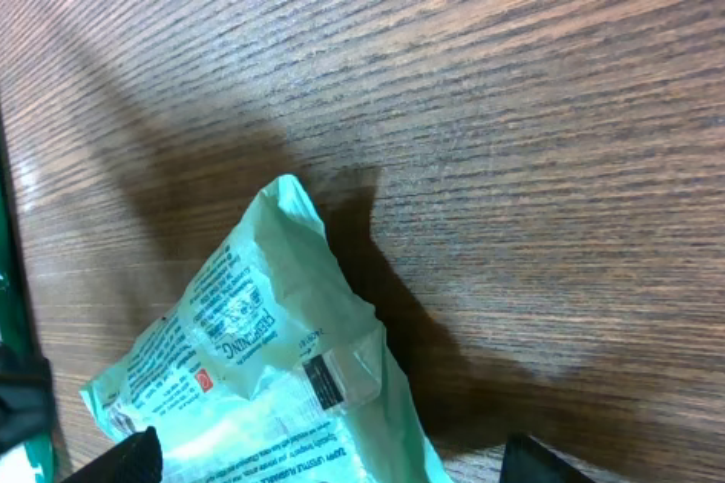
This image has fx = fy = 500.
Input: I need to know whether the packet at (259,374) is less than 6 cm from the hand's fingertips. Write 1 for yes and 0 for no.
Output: 1
